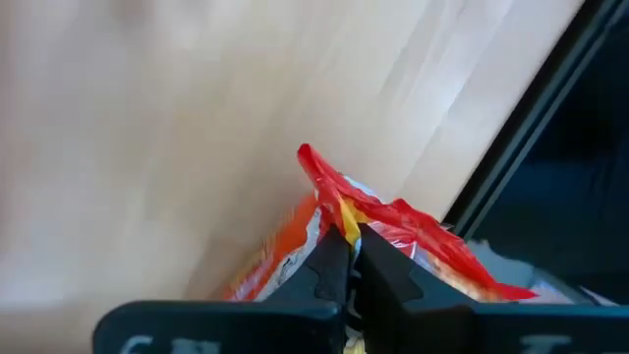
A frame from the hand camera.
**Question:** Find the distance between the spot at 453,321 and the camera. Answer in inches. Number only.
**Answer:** 1.6

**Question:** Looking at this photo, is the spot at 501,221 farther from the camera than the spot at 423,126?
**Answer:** yes

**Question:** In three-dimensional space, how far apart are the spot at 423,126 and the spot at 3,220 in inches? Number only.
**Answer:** 8.9

